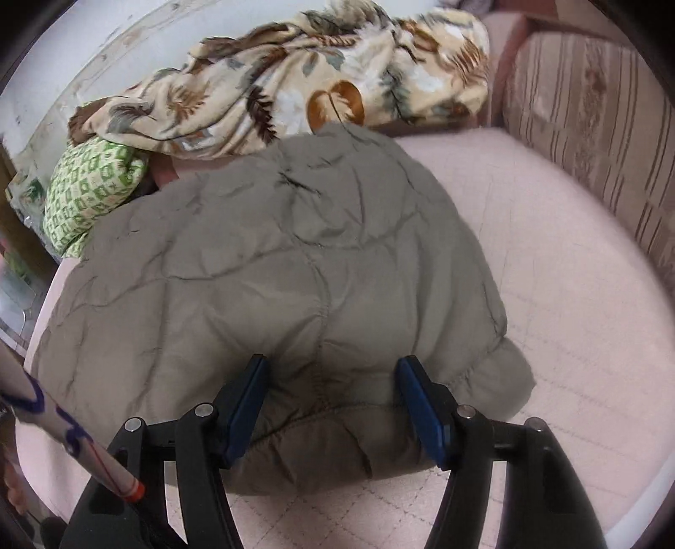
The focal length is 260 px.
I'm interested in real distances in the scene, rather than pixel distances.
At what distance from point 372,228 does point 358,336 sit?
0.231ft

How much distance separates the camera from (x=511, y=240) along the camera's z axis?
243mm

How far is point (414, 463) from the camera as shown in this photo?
9.7 cm

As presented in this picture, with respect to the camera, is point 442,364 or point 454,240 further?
point 454,240

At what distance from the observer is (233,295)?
0.439 feet

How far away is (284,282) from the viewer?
0.14m

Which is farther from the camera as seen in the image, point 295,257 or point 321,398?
point 295,257

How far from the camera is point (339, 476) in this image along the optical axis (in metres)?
0.10

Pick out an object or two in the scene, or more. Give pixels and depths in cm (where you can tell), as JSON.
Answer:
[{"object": "pink bed sheet", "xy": [569, 295]}, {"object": "striped cushion", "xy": [591, 139]}, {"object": "leaf-patterned blanket", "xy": [321, 80], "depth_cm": 38.3}, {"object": "grey-brown quilted jacket", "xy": [295, 270], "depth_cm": 14.3}, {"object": "green-and-white pillow", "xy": [88, 190]}]

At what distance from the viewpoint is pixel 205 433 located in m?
0.06

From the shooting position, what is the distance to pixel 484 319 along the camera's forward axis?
11.1 centimetres

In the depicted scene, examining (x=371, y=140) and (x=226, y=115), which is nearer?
(x=371, y=140)

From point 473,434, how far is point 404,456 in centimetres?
5.1

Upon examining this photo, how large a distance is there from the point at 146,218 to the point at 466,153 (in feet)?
1.63

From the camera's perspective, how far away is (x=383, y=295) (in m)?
0.13

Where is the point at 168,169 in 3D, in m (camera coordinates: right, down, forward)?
(-0.393, -0.288, 0.476)

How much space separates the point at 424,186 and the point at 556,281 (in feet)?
0.59

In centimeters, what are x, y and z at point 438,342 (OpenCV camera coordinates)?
(4.8, 2.3, 11.0)
